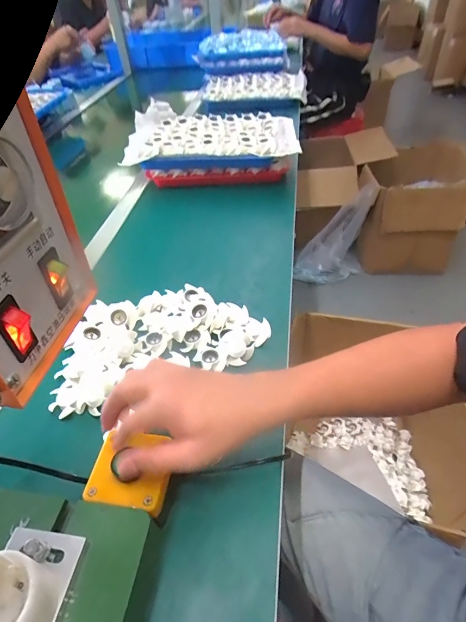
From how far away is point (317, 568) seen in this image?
1.587 feet

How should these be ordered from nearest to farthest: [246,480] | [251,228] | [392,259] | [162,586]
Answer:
1. [162,586]
2. [246,480]
3. [251,228]
4. [392,259]

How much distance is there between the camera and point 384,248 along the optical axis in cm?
161.9

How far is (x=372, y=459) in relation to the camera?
1.024 m

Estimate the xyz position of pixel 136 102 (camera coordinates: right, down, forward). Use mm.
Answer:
(-525, -1134, 2036)

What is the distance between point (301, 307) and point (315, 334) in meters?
0.913

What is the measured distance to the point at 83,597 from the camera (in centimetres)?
27.2

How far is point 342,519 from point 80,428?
0.357 meters

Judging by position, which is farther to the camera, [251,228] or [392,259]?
[392,259]

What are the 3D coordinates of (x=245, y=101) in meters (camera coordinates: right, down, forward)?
(0.043, -0.706, 1.261)

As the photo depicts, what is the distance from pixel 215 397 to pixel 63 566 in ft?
0.543

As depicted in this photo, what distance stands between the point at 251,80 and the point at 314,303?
989mm

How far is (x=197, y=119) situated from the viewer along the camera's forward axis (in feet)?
3.144

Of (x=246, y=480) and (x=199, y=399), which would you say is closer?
(x=199, y=399)

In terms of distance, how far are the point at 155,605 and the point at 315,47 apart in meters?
2.061

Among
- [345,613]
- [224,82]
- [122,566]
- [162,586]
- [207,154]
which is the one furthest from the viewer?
[224,82]

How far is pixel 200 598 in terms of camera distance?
0.310 metres

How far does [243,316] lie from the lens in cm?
53.5

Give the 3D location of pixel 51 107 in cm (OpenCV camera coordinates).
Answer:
(-61.6, -69.2, 127.3)

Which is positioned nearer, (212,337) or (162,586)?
(162,586)

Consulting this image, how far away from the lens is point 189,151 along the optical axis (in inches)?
31.94

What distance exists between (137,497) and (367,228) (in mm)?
1439

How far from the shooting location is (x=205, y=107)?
4.113 feet
